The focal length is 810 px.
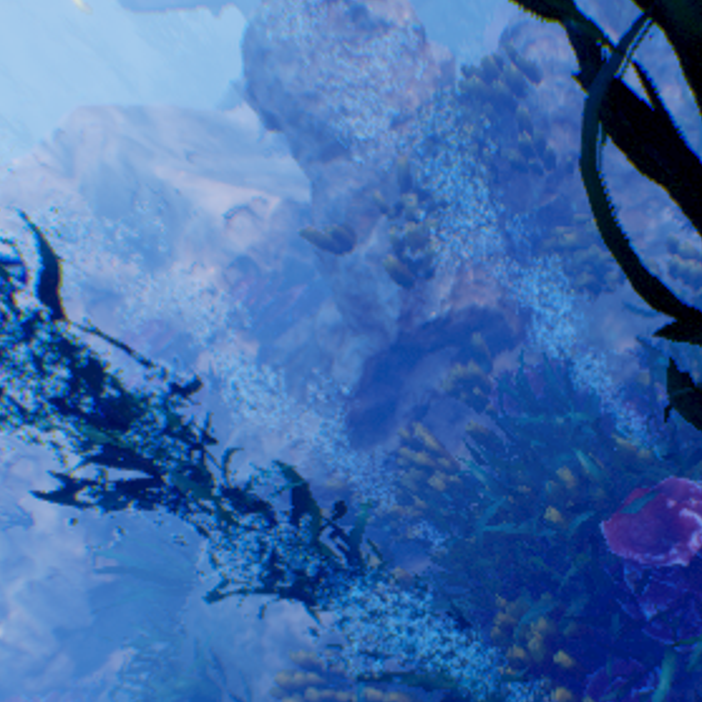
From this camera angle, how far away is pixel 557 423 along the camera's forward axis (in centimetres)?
797

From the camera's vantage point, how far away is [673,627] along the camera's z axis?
582cm

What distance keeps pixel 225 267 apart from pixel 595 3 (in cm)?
731

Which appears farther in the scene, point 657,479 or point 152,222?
point 152,222

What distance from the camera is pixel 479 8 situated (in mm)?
19734

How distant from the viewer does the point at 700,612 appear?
582cm

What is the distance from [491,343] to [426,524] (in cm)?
233

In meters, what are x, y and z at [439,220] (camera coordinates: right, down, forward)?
(1.03, -1.37, 9.25)

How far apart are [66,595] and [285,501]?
541cm

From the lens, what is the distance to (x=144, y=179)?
16.4 metres

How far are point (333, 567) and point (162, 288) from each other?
10.4 metres

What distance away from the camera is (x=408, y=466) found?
9311mm

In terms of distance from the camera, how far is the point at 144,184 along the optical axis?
53.9 ft

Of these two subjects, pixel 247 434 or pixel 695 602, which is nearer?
pixel 695 602

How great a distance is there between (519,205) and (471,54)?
11.6 meters

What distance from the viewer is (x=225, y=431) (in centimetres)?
1351

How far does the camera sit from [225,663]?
1045cm

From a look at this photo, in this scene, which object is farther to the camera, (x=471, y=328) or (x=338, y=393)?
(x=338, y=393)

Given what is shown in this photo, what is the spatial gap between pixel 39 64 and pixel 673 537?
5280 cm

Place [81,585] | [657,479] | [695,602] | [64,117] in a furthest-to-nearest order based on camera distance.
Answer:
[64,117] → [81,585] → [657,479] → [695,602]

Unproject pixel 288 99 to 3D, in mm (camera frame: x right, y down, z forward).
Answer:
(-594, -2809, 10546)

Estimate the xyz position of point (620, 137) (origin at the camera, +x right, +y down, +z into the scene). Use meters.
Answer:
(0.52, -0.40, 1.59)

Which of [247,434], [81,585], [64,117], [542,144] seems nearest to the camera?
[542,144]
